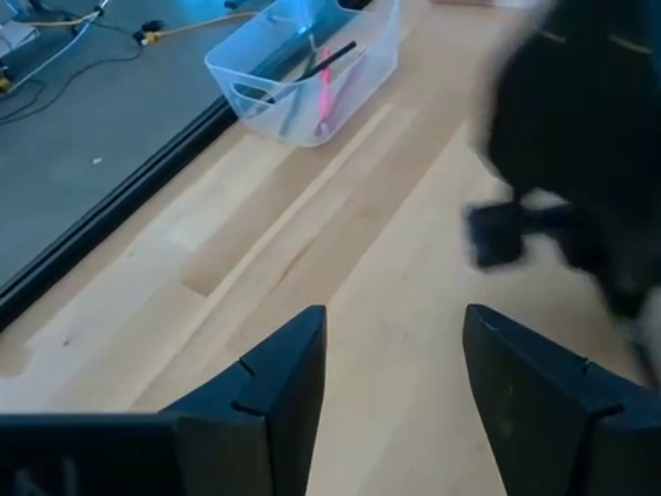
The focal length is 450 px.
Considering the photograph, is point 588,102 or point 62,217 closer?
point 588,102

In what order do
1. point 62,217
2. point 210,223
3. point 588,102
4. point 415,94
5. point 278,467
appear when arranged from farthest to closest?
1. point 62,217
2. point 415,94
3. point 210,223
4. point 588,102
5. point 278,467

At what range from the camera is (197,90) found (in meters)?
2.359

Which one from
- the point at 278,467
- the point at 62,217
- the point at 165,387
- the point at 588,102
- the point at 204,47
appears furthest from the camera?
the point at 204,47

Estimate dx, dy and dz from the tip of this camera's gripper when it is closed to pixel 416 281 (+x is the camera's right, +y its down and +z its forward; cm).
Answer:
(5.5, 0.7, 24.6)

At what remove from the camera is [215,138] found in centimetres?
52.3

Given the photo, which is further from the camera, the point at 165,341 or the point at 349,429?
the point at 165,341

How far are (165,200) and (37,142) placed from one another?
92.00 inches

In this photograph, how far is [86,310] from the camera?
405 mm

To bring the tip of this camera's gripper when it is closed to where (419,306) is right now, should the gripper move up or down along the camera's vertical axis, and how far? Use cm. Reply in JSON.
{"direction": "down", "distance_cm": 2.5}

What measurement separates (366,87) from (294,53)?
0.439 ft

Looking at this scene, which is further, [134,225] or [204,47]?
[204,47]

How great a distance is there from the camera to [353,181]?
43.9cm

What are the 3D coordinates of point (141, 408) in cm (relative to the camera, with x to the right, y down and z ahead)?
(-14.1, 11.9, 33.5)

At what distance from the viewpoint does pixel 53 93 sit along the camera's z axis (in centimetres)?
263.1

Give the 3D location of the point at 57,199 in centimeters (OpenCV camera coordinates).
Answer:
(-120.7, -21.6, 201.0)

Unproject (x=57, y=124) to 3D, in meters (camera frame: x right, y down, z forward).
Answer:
(-1.443, -0.651, 2.404)

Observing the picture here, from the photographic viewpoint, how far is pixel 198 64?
2.530 m

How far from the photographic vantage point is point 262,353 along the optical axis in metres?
0.079

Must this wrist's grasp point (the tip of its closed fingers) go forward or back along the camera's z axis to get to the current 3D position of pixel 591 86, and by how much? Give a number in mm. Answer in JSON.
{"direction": "forward", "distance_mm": 43}

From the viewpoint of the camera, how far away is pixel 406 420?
0.958 ft

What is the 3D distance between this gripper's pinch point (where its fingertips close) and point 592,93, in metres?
0.116

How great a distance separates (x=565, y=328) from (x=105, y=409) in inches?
13.55

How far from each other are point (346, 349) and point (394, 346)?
36 mm

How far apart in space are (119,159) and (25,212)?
45.2cm

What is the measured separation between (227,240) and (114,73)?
2.687 metres

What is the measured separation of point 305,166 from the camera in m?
0.466
